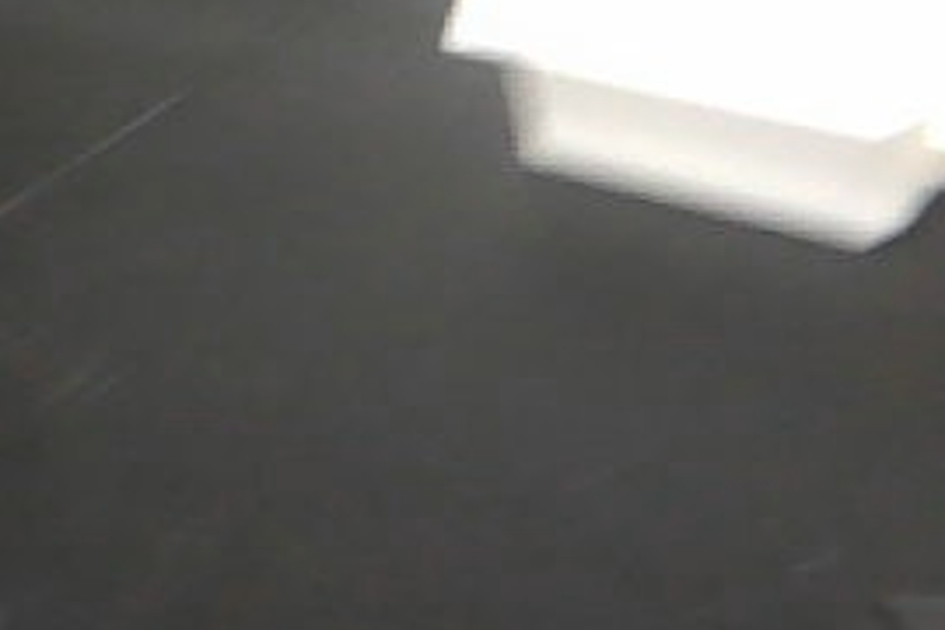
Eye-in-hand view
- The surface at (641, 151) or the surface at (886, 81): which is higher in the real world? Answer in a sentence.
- The one that's higher is the surface at (886, 81).
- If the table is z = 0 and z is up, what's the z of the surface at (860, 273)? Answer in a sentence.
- The surface at (860, 273) is 0.0 in above the table.
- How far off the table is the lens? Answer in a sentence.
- The lens's height over the table is 11.5 in.
